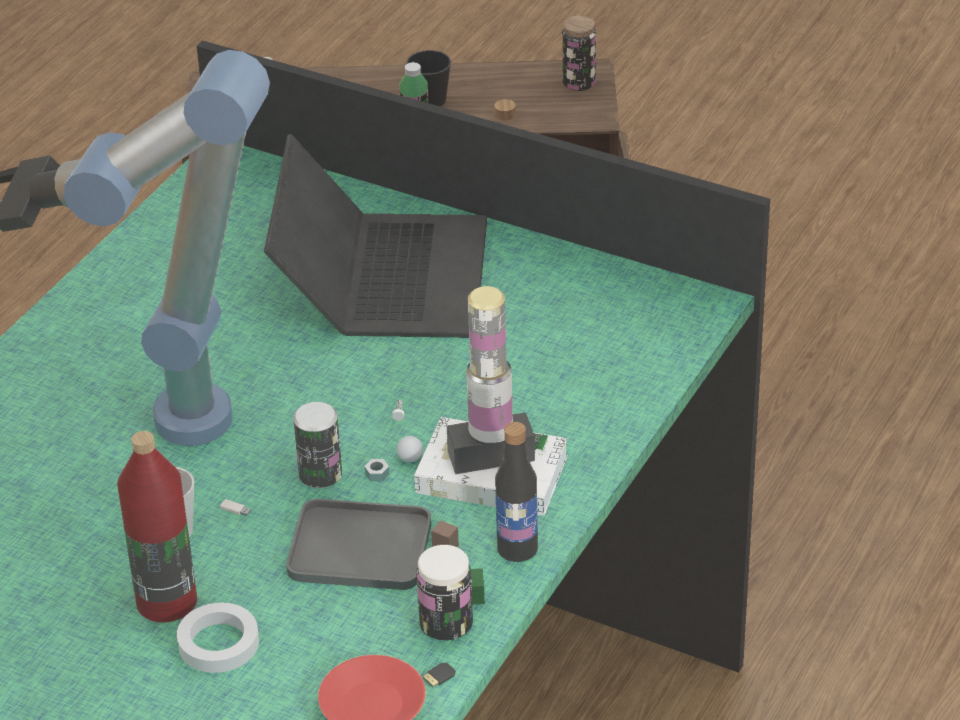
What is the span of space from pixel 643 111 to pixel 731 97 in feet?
0.735

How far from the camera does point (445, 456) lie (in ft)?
12.429

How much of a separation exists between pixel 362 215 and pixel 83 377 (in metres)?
0.590

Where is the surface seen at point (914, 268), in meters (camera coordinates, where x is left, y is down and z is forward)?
(-0.969, -0.204, 5.617)

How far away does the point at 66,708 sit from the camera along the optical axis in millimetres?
3462

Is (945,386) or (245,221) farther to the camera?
(945,386)

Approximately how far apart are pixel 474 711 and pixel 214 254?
130.7cm

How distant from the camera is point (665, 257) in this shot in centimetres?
416.9

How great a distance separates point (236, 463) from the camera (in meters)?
3.842

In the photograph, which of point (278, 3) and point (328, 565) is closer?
point (328, 565)

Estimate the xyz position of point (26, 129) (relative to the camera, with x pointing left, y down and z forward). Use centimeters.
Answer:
(110.5, -56.2, 613.4)

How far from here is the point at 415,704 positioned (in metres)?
3.428

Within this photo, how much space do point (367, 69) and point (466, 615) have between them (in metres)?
1.836

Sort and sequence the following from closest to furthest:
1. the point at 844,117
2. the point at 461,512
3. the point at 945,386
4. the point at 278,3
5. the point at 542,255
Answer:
the point at 461,512
the point at 542,255
the point at 945,386
the point at 844,117
the point at 278,3

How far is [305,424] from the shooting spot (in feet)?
12.210

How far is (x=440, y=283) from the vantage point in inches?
163.54

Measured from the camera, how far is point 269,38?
21.075ft
